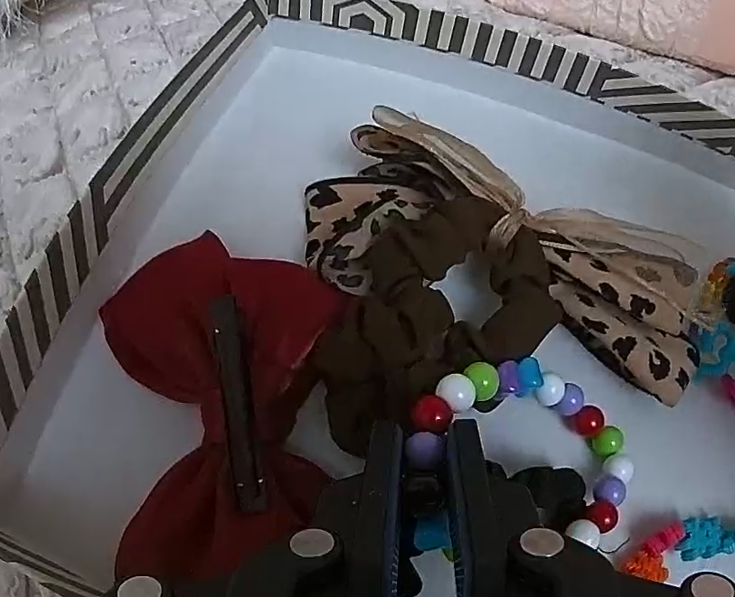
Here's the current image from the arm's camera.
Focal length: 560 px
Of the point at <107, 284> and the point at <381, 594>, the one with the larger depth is the point at <107, 284>.
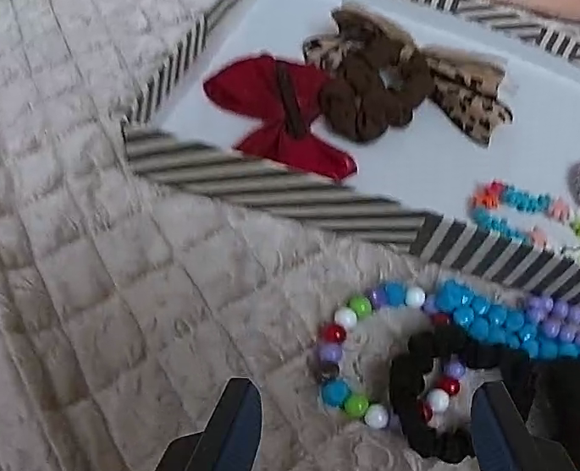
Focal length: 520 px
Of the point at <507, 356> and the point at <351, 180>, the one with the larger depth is the point at <351, 180>.
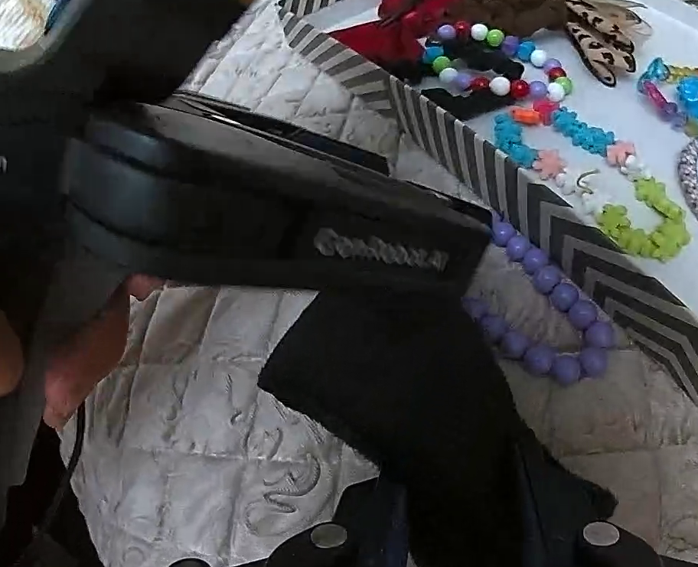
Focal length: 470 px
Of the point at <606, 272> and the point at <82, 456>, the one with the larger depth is the point at <82, 456>.
